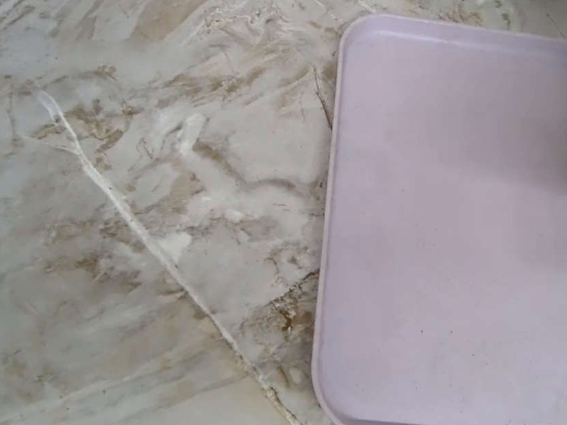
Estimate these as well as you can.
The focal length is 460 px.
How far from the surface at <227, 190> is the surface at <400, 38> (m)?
0.166

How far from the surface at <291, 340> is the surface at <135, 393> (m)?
0.085

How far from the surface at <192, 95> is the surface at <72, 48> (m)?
0.085

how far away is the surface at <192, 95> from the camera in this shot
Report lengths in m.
0.317

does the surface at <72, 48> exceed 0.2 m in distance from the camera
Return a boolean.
true

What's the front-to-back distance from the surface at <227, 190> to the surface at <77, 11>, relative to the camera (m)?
0.049

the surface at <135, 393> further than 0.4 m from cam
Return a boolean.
false

